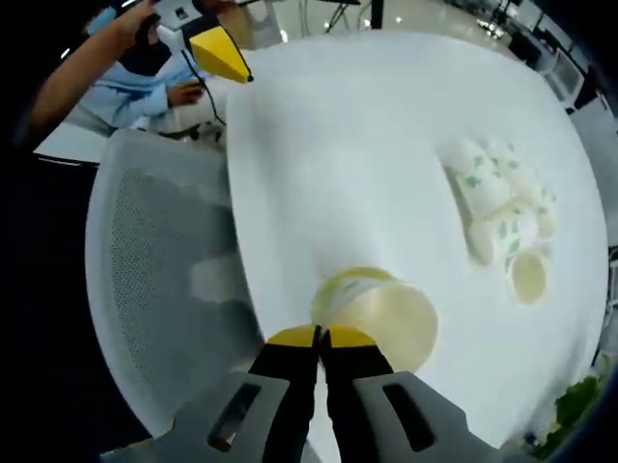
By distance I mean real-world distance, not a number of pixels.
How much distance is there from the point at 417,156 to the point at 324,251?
168 mm

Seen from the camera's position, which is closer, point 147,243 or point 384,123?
point 147,243

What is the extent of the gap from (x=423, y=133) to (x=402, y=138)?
37 millimetres

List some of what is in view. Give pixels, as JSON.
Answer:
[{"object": "white mesh chair", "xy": [154, 288]}]

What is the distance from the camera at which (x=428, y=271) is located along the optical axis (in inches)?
8.25

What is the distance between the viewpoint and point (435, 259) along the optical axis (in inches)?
8.27

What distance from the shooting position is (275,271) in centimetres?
22.6

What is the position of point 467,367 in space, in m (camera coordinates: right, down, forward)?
(0.208, 0.188, 0.183)

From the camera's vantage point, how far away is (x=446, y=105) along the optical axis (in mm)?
235

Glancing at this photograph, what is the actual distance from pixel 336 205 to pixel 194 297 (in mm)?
206

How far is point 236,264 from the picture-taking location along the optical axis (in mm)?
272

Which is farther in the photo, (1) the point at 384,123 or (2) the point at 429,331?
(1) the point at 384,123

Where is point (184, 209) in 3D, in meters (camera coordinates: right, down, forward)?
(-0.165, -0.030, 0.212)

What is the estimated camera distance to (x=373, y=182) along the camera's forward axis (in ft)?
0.751

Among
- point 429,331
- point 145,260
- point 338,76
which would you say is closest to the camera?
point 429,331

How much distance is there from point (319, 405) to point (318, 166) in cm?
30.8

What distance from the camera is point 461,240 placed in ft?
0.687

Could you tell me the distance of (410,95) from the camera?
0.792ft
